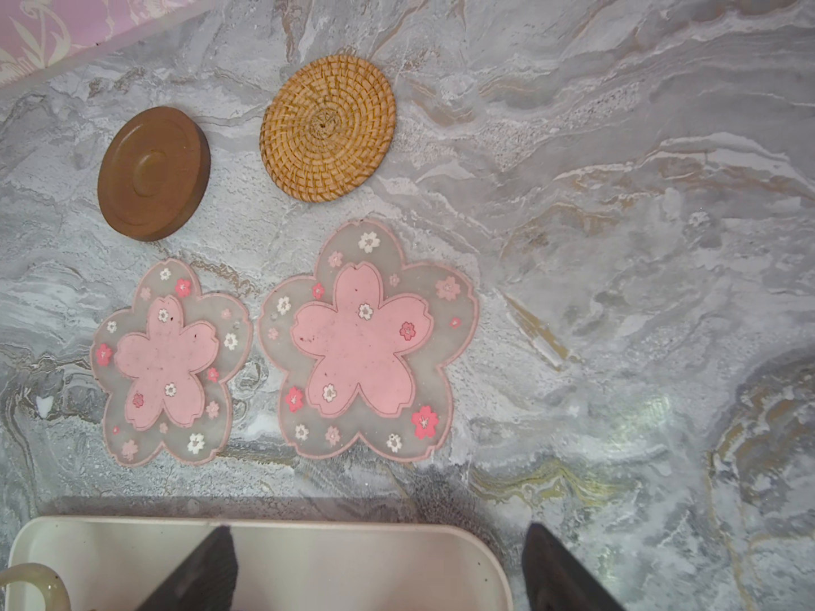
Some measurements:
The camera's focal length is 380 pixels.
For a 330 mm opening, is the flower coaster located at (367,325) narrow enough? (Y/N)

Y.

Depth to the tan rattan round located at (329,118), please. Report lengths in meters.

0.283 m.

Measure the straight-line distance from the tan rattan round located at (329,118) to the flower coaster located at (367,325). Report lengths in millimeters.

149 mm.

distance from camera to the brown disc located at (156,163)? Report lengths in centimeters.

32.6 cm.

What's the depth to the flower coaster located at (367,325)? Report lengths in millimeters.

255 mm.

